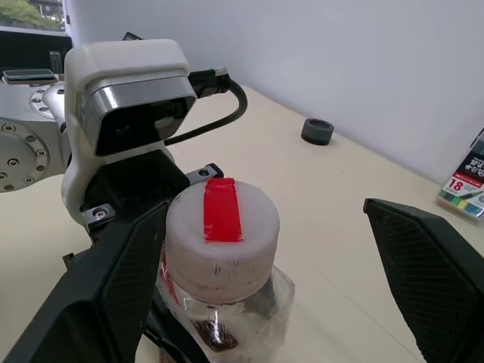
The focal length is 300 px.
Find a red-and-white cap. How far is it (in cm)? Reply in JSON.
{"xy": [221, 234], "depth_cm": 10.0}
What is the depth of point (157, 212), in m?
0.088
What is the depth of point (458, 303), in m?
0.062
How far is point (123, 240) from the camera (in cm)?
7.0
